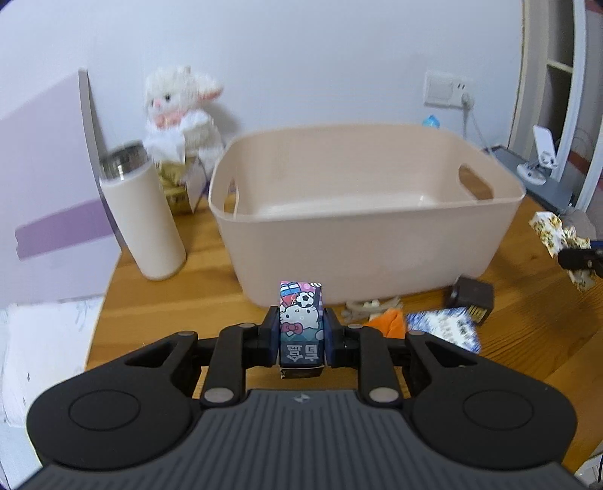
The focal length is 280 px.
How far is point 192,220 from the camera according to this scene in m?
0.408

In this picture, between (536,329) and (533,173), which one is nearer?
(536,329)

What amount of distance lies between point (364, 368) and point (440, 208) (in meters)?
0.156

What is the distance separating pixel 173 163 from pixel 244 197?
0.162m

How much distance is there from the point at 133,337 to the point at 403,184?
41.3 cm

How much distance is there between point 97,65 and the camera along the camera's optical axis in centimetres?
39.5

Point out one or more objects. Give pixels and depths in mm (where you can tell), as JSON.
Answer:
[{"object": "dark brown box", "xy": [470, 299], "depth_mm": 229}, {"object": "scrunchie", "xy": [554, 234]}, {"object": "blue-white packet", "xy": [448, 328], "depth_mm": 218}, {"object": "cream thermos", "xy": [143, 215], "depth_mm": 261}, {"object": "orange cloth", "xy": [392, 322], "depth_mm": 228}, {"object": "small Hello Kitty box", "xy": [300, 323], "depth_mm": 125}]

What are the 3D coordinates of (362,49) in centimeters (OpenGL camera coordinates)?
(13.7, 44.1, -51.2)

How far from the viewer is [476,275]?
268 mm

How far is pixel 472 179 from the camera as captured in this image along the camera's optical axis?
18.76 inches

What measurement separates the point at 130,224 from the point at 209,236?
129mm

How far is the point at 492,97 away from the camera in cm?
62.2

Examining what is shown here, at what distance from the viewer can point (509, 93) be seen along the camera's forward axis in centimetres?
61.6

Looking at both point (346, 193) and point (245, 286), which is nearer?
point (245, 286)

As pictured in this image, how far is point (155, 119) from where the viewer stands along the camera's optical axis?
1.404 ft

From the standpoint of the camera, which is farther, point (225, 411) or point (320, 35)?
point (320, 35)

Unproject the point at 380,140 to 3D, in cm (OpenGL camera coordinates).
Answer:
(10.9, 14.6, -36.0)

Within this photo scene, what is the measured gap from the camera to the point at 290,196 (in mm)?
399
